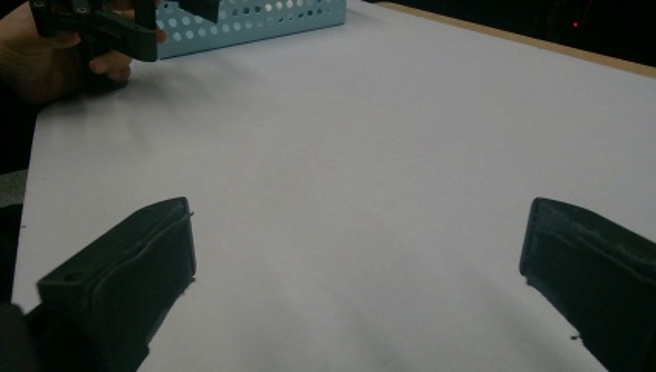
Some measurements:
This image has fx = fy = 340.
[request] Compute the depth of the point at (273,39) in camera coordinates. Give it in cm.
[reply] 44.4
[request] Depth of the point at (451,48) from the viewer, in cm?
[reply] 40.1
[request] Is the point at (291,259) farther from the camera than the point at (201,163), or is it the other way around?
[reply] point at (201,163)
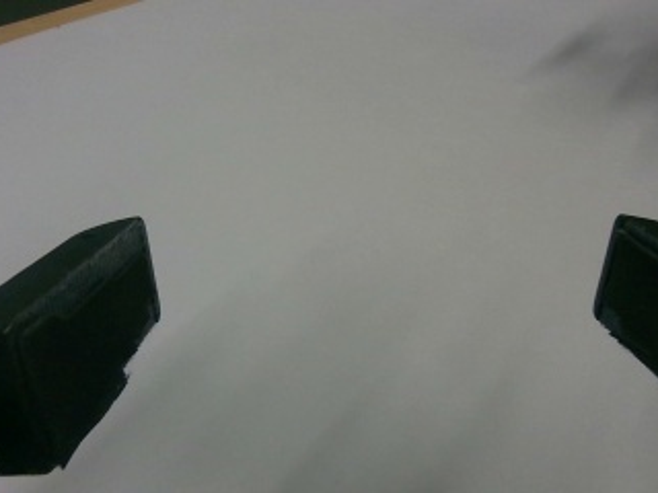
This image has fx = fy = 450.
[request] Compute the depth of the point at (410,136) in camera coordinates. Give it in cm.
[reply] 24.8
[request] Depth of the point at (202,187) from the viewer, in cm?
[reply] 21.8
[request] Is the point at (11,434) farther from the camera than the point at (480,202), or is it the other way around?
[reply] point at (480,202)
